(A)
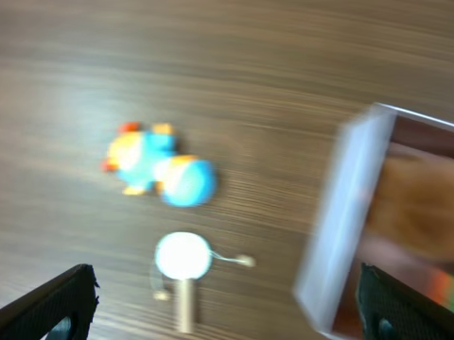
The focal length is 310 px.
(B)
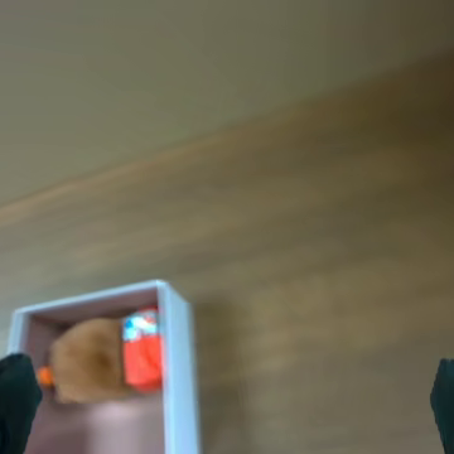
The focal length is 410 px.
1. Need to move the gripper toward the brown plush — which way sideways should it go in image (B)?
Left.
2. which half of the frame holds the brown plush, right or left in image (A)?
Right.
